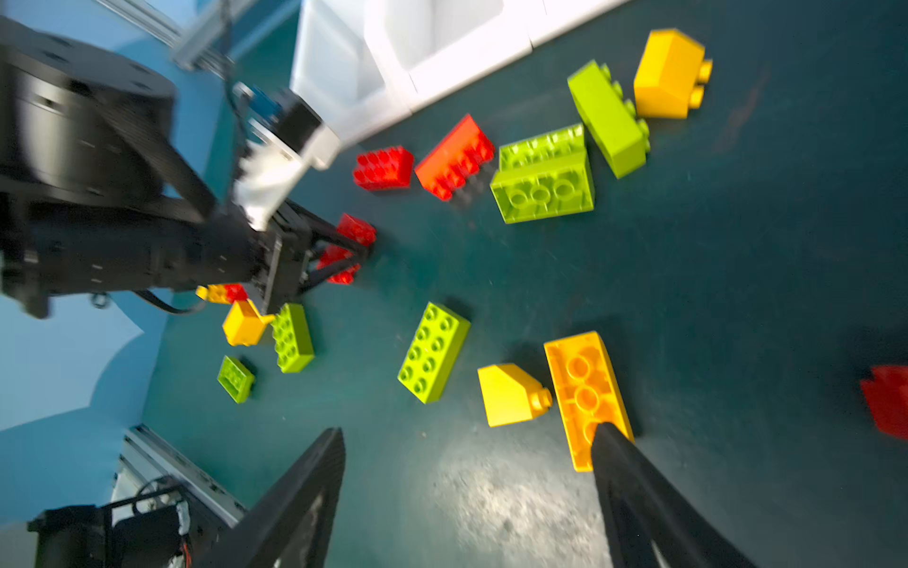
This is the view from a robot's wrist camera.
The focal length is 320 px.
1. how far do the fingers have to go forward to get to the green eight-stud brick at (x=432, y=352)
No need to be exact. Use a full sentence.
Along where the gripper points, the separation between its tips and the green eight-stud brick at (x=432, y=352) is 13 centimeters.
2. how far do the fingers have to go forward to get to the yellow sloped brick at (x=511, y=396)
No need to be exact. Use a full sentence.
Along where the gripper points, the separation between its tips and the yellow sloped brick at (x=511, y=396) is 8 centimeters.
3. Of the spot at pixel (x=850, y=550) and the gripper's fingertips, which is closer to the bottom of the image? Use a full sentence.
The spot at pixel (x=850, y=550) is closer to the bottom edge than the gripper's fingertips.
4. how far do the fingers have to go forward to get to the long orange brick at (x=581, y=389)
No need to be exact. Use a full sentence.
Along where the gripper points, the separation between its tips and the long orange brick at (x=581, y=389) is 7 centimeters.
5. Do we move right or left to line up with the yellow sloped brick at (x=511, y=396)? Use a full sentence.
From the hand's current position, the yellow sloped brick at (x=511, y=396) is to the right.
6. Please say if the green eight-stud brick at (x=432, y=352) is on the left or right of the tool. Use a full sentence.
From the hand's current position, the green eight-stud brick at (x=432, y=352) is to the left.
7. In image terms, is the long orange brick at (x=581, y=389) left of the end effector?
Nope.
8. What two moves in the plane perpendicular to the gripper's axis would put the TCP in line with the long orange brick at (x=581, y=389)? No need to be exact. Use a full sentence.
The alignment correction needed for the long orange brick at (x=581, y=389) in gripper coordinates is 7 centimeters to the right and 5 centimeters down.
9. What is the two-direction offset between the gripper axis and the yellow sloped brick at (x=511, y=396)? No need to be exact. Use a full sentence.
To center the yellow sloped brick at (x=511, y=396) on the tool axis, the gripper moves 3 centimeters to the right and 6 centimeters down.
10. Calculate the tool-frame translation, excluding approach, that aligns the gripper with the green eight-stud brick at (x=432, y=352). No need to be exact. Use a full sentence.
Aligning the claw with the green eight-stud brick at (x=432, y=352) in the gripper's own frame takes 2 centimeters to the left and 7 centimeters down.
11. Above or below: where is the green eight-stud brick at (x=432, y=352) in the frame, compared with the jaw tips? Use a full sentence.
The green eight-stud brick at (x=432, y=352) appears above the jaw tips in the frame.
